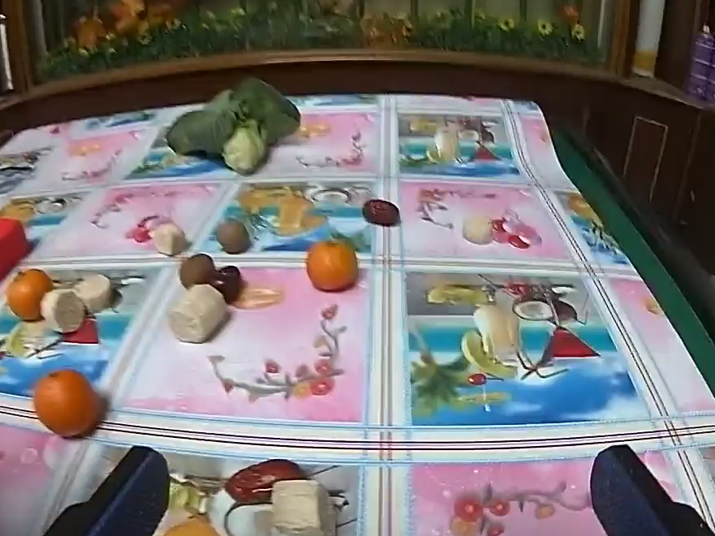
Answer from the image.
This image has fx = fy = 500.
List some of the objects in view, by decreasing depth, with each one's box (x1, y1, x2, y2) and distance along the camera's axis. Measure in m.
- green leafy vegetable: [233, 78, 300, 146]; 0.468 m
- brown round nut: [363, 198, 400, 227]; 0.366 m
- beige cylindrical piece: [462, 215, 493, 246]; 0.351 m
- brown round nut: [214, 219, 251, 254]; 0.330 m
- beige cylindrical piece: [151, 222, 187, 256]; 0.326 m
- brown round nut: [179, 253, 216, 289]; 0.287 m
- brown round nut: [209, 265, 243, 305]; 0.287 m
- beige cylindrical piece: [72, 274, 112, 315]; 0.278 m
- beige cylindrical piece: [41, 289, 87, 333]; 0.257 m
- beige cylindrical piece: [167, 284, 229, 344]; 0.252 m
- red date: [225, 459, 304, 505]; 0.186 m

